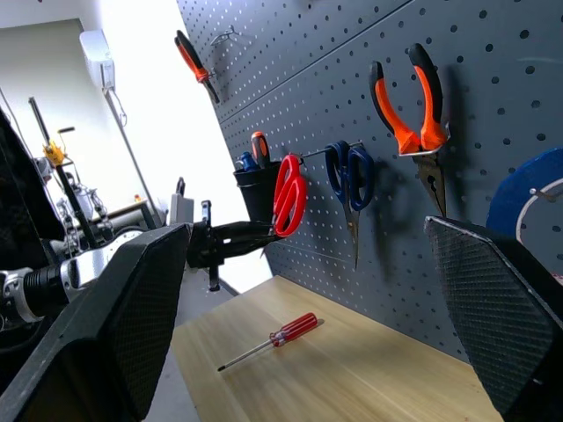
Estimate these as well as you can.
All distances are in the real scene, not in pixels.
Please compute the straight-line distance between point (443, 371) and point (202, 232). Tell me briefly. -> Point (443, 371) and point (202, 232) are 32.4 cm apart.
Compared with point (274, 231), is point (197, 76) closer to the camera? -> No
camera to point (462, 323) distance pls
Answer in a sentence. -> From where the picture was taken, point (462, 323) is about 8.6 cm away.
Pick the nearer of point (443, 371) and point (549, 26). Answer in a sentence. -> Measured from the camera, the closer of point (443, 371) and point (549, 26) is point (549, 26).
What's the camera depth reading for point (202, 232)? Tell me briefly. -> Looking through the camera, point (202, 232) is about 41.4 cm away.
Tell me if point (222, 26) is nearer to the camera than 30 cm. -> No
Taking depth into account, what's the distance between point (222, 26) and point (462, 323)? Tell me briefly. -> Point (222, 26) and point (462, 323) sit about 64.9 cm from each other.
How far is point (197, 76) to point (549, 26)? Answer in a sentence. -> Taking depth into account, point (197, 76) and point (549, 26) are 61.5 cm apart.
